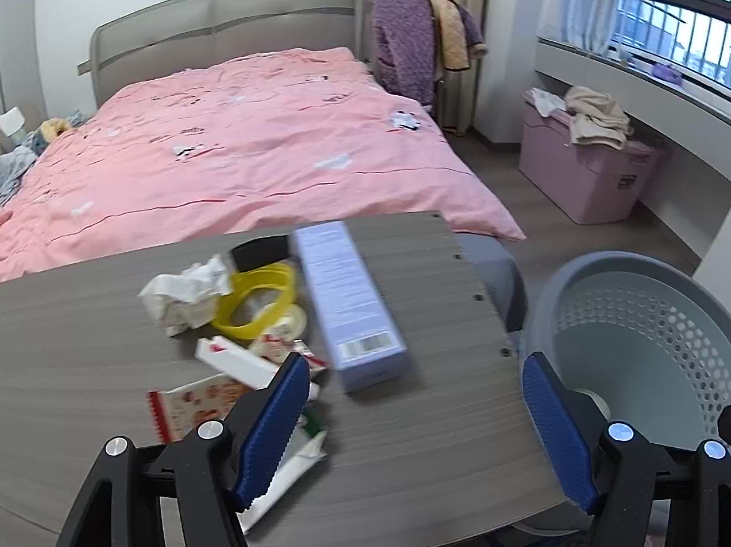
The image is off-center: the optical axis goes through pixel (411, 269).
Could you estimate the x, y, z coordinates of the white tube relative to the camera? I'd like them in millimeters, and the axes are x right, y down, z forward. (-68, 105, 168)
